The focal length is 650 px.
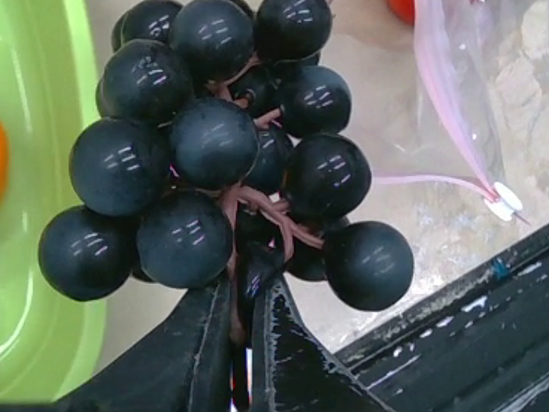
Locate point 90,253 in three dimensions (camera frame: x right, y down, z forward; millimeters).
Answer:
(-36, 9, 128)

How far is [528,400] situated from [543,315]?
0.05 m

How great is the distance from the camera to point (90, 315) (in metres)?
0.25

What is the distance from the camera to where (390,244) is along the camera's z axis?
0.13 meters

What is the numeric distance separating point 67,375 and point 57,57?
0.460ft

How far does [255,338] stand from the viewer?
10.0 cm

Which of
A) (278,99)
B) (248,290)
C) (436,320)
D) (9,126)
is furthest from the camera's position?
(436,320)

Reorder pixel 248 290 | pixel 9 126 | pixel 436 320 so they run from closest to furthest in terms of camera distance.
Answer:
1. pixel 248 290
2. pixel 9 126
3. pixel 436 320

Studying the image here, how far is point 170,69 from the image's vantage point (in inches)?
5.27

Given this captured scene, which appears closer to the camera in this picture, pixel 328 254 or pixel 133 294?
pixel 328 254

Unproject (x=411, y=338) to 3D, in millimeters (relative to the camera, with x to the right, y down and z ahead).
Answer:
(77, 74, 368)

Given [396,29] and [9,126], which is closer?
[9,126]

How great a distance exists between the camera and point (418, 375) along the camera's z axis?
365mm

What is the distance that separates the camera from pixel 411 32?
397mm

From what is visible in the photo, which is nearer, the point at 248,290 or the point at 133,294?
the point at 248,290

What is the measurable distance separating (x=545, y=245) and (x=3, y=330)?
31.5cm

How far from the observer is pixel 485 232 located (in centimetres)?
39.4

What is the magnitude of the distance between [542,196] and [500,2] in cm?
13.0

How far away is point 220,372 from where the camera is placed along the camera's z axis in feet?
0.31

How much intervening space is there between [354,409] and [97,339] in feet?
0.62

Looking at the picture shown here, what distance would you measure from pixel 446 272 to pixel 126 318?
186 millimetres

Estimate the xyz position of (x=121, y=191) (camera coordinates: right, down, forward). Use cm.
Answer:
(-3.0, -0.3, 12.5)

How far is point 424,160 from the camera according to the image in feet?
1.27
